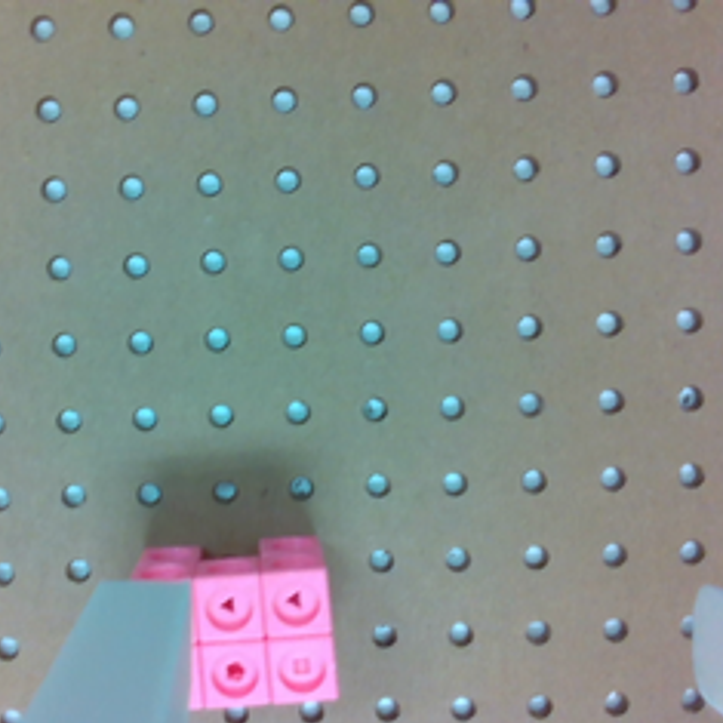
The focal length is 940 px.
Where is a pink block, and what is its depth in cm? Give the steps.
Location: (299, 663)
Edge pixels: (272, 673), (334, 667)
Size in pixels = √((334 − 272)² + (673 − 667)²) = 62 px
Physical size ≈ 1.8 cm
Depth = focal length × physical size ÷ size in pixels = 940 × 1.8 ÷ 62 = 27.3 cm
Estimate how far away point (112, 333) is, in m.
0.306
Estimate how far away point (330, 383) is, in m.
0.307
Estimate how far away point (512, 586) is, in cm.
31.1
